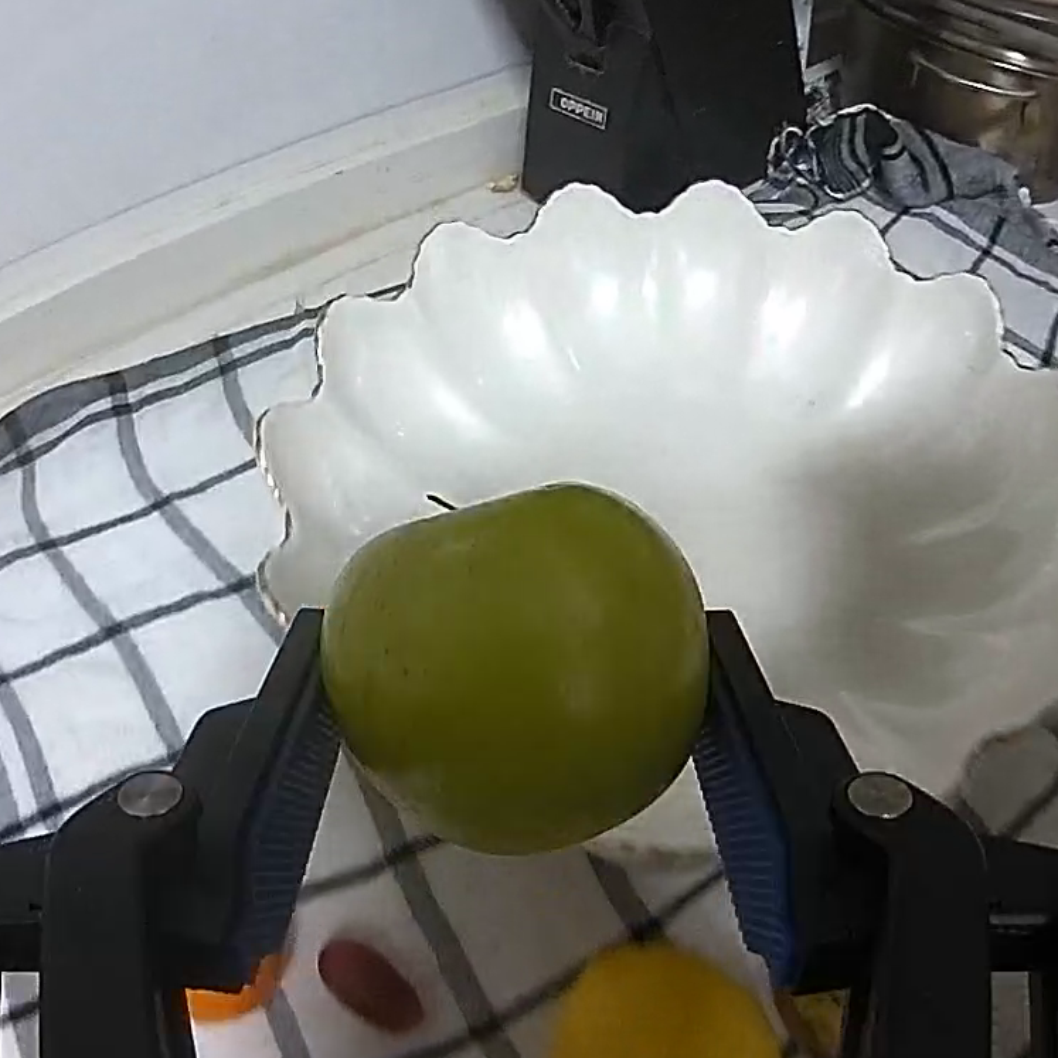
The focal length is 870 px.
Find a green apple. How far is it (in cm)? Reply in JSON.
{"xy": [510, 659], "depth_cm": 8.5}
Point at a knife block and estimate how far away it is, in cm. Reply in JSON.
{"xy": [691, 84], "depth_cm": 41.9}
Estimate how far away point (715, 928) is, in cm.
21.7
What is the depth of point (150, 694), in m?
0.282
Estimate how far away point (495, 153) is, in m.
0.507
